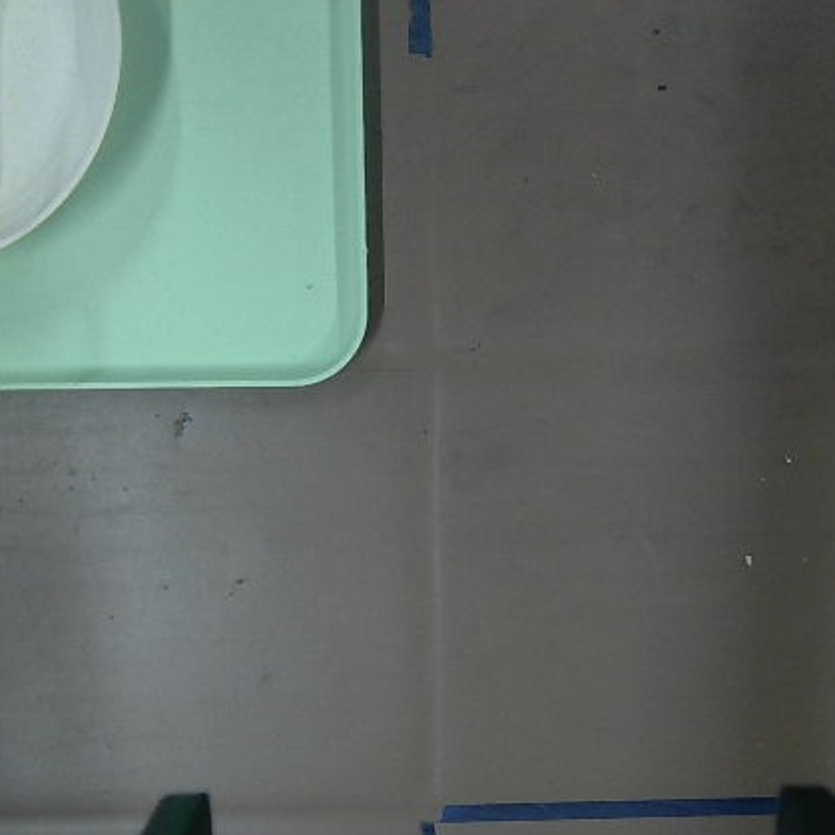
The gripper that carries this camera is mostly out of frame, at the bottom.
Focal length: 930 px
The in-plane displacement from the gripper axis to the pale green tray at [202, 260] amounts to 4.5 inches to the left and 5.1 inches up.
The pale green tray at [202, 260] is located 12.8 inches from the end effector's fingertips.
